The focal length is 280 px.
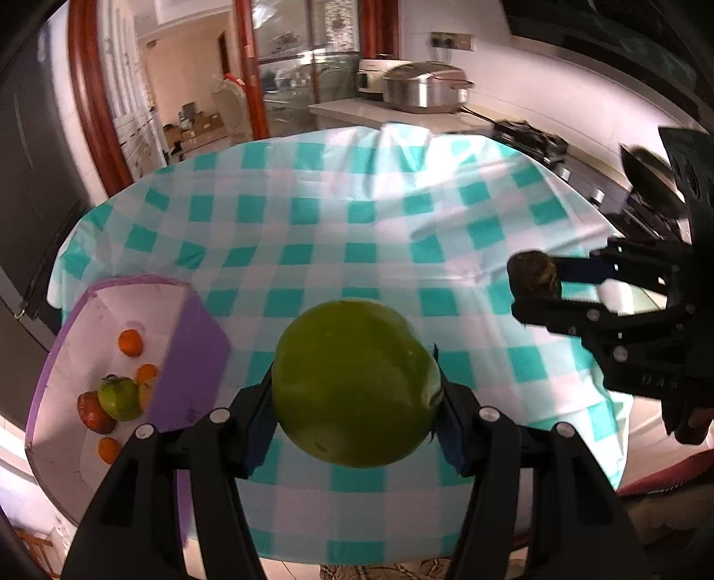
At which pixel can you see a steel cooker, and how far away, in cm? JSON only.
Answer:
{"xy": [424, 87], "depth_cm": 75.7}

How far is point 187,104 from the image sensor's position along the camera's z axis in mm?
3514

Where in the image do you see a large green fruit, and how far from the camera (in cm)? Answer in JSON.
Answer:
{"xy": [357, 383], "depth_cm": 6.9}

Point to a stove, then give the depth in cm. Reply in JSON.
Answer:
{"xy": [530, 138], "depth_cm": 57.8}

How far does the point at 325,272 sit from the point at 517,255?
33.0cm

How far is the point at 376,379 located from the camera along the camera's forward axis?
70 millimetres

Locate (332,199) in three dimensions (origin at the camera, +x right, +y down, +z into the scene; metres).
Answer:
(-0.048, -0.189, 0.525)

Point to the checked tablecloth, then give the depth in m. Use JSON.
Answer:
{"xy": [338, 214], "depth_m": 0.530}

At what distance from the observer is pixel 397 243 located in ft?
1.578

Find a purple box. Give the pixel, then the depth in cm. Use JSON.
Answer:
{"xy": [192, 352], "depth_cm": 25.0}

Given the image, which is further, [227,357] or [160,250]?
[160,250]

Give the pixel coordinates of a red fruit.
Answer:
(94,412)

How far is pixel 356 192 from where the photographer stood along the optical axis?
1.727ft

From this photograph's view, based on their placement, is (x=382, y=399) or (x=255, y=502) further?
(x=255, y=502)

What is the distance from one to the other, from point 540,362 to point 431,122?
794 millimetres

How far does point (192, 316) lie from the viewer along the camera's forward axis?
10.05 inches

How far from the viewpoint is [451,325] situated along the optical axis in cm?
36.1

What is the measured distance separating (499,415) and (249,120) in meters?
1.431

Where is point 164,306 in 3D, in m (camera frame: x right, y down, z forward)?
(-0.264, 0.016, 0.312)

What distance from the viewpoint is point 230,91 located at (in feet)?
4.913

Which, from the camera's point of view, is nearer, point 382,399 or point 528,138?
point 382,399

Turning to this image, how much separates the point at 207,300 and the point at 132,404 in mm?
211

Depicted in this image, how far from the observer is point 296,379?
2.86 inches
